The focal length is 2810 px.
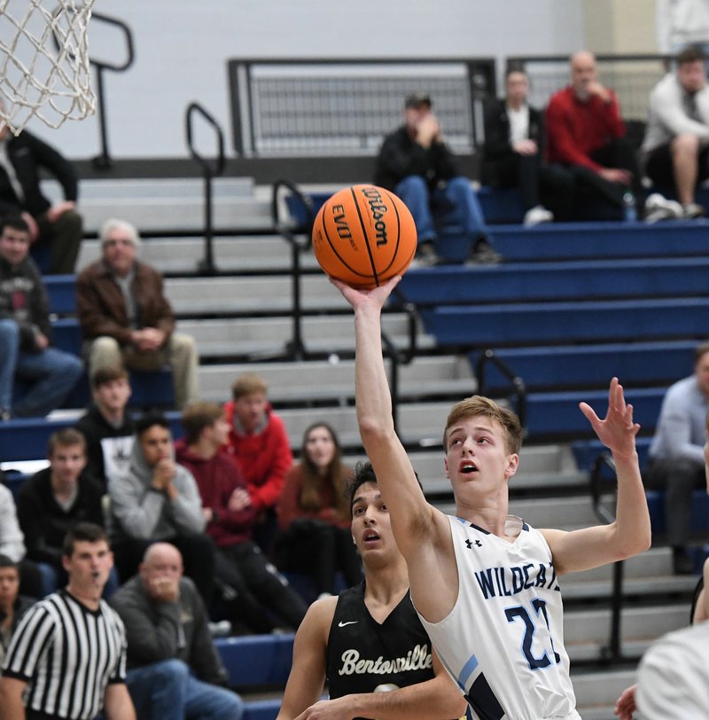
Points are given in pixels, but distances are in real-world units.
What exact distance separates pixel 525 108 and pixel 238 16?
5837 millimetres

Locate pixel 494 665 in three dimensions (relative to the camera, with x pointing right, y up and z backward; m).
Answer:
(0.30, -0.66, -6.10)

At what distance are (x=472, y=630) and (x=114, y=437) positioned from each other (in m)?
8.23

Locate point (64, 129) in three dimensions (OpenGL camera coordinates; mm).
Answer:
(-2557, 2034, -24786)

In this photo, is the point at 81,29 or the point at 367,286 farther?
the point at 81,29

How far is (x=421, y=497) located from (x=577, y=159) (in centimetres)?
1496

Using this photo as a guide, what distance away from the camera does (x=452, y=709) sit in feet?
22.5

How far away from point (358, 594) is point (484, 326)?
1118 cm

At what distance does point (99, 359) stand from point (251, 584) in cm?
213

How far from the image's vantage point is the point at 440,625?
20.1 ft

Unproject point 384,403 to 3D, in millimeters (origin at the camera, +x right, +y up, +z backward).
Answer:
(63, -91, -5940)

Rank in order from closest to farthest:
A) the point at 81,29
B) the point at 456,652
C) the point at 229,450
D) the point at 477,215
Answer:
the point at 456,652 → the point at 81,29 → the point at 229,450 → the point at 477,215

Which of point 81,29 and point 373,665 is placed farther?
point 81,29

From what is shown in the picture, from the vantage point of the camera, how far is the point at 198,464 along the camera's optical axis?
14358mm

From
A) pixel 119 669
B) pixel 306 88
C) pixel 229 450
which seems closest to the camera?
pixel 119 669

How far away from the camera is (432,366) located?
59.5 feet

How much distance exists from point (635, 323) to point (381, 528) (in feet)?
39.1

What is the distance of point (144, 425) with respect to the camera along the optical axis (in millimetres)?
13692

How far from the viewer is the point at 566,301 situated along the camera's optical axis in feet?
65.3

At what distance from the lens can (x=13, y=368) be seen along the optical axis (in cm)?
1529

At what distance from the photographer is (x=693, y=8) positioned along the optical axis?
23.5m

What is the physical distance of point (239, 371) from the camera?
1719 cm

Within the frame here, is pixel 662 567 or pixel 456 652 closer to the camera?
pixel 456 652
